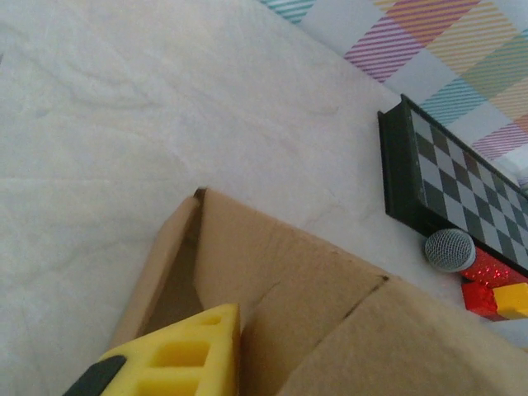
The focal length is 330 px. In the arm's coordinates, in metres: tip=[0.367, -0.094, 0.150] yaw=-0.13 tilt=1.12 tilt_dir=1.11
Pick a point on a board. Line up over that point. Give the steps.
Board: pixel (463, 190)
Spot straight below the gripper: (136, 361)
Gap right in the image ≈ 0.373 m
Gap up in the image ≈ 0.220 m
Image right, in the arm's axes = (cos(yaw), sin(yaw)) = (cos(-0.13), sin(-0.13)) = (0.992, -0.130)
Image up, in the arm's axes = (-sin(yaw), cos(yaw)) = (0.130, 0.992)
Move = gap right · image right + gap up · image up = 0.373 · (0.992, -0.130) + 0.220 · (0.130, 0.992) = (0.399, 0.170) m
Target = tip + move = (0.367, -0.094) + (0.399, 0.170) = (0.766, 0.076) m
Length of the move = √(0.399² + 0.170²) = 0.434 m
Lined up already (within 0.02 m)? 0.434 ≥ 0.02, so no
